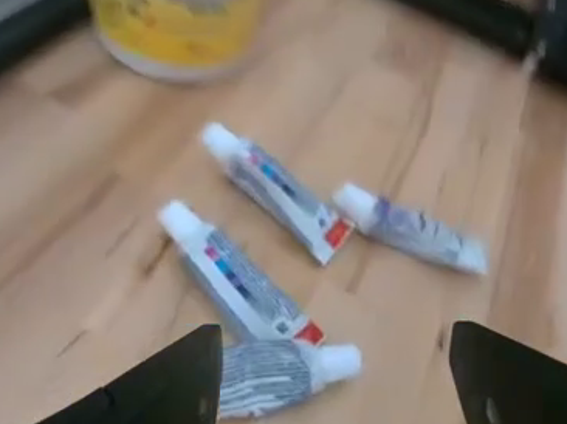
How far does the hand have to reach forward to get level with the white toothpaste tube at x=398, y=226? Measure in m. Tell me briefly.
Close to 0.184 m.
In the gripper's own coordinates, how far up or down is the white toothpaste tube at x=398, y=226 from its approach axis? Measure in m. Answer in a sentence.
The gripper should go 0.033 m down.
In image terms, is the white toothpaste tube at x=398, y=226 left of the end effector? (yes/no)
No.
